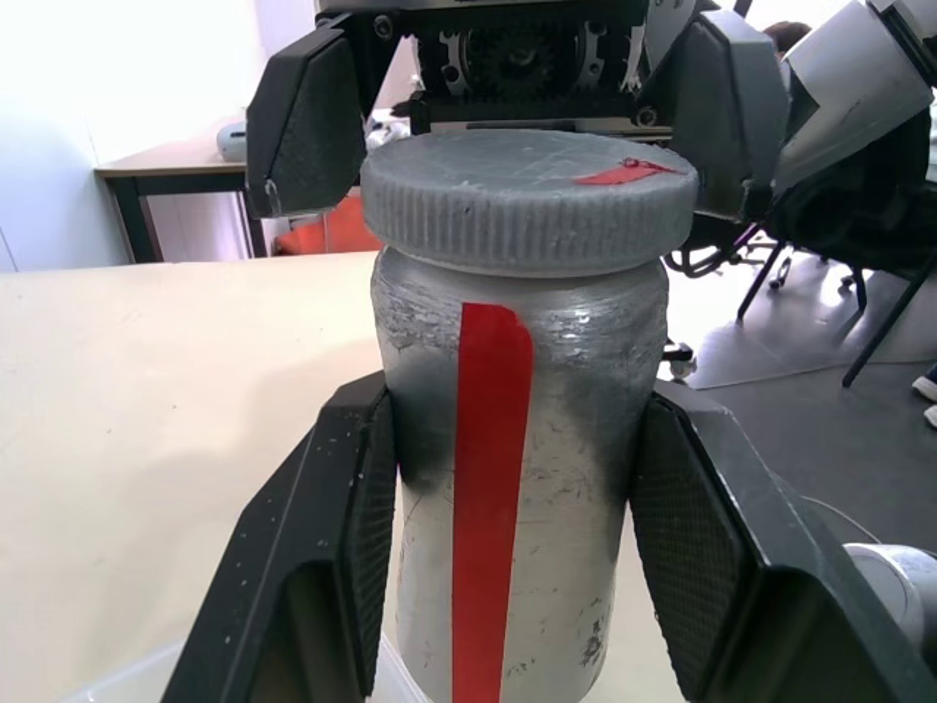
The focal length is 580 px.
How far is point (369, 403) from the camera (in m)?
0.083
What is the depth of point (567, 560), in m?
0.088
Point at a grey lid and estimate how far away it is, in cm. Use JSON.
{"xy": [489, 201], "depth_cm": 6.5}
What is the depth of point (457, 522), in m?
0.085
